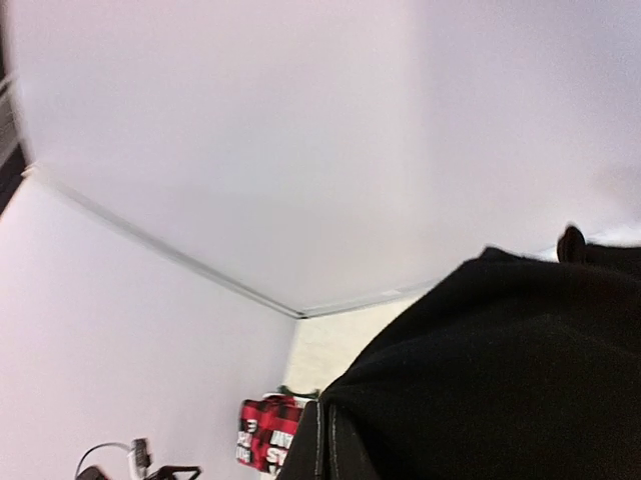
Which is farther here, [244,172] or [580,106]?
[244,172]

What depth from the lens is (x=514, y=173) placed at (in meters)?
0.399

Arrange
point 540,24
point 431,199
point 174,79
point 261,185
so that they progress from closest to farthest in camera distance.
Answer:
point 540,24 → point 174,79 → point 431,199 → point 261,185

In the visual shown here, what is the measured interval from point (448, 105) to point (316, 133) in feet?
0.565

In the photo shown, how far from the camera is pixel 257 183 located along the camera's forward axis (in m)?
0.558

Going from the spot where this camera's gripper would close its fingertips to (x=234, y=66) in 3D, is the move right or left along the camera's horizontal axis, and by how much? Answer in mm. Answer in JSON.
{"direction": "left", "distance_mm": 105}

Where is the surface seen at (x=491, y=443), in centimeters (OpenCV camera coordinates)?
(5.0, 6.0, 8.0)

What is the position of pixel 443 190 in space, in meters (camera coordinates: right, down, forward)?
(0.173, -0.069, 0.467)

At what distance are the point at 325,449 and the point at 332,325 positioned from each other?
87.1 cm

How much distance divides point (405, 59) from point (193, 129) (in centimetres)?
32.2

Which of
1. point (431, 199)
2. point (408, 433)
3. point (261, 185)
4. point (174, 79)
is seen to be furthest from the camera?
point (261, 185)

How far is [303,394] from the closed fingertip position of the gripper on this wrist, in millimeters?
838

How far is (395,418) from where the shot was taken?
8.5cm

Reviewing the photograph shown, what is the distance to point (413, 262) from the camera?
2.165 feet

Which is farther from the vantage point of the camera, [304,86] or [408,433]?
[304,86]

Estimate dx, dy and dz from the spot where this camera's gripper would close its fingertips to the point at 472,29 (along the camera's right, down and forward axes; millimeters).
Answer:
(142, -252, 169)

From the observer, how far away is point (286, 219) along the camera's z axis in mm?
631

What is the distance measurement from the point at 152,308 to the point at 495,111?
0.887 meters

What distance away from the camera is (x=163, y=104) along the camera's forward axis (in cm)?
43.7

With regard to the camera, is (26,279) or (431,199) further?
(26,279)

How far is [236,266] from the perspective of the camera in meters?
0.886

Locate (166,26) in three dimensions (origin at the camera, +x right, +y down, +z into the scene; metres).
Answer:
(-0.184, -0.252, 0.322)

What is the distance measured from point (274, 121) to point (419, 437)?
0.416 metres

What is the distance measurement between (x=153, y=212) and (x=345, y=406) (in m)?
0.776

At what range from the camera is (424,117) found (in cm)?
37.0

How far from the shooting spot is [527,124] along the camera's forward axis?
332 mm

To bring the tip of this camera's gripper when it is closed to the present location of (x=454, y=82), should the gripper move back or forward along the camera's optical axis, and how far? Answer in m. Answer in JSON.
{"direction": "forward", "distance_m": 0.226}
